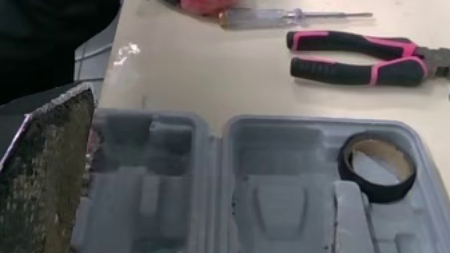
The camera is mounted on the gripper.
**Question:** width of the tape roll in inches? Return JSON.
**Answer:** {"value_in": 1.7}

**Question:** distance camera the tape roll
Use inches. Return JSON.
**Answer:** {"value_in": 12.4}

